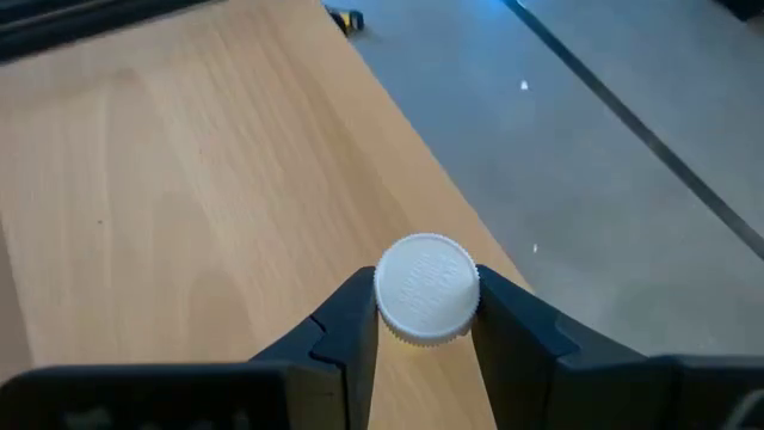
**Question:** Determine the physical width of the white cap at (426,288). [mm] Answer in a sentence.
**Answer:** To fit around the white cap at (426,288), the fingers should spread 25 mm.

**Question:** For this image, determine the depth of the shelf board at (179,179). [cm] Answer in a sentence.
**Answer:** The estimated depth of the shelf board at (179,179) from the camera is 19.2 cm.

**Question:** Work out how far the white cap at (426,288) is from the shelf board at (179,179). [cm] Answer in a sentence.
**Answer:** Between the white cap at (426,288) and the shelf board at (179,179), the distance is 15.5 cm.

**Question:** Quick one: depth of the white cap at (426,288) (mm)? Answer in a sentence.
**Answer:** The camera is separated from the white cap at (426,288) by 92 mm.

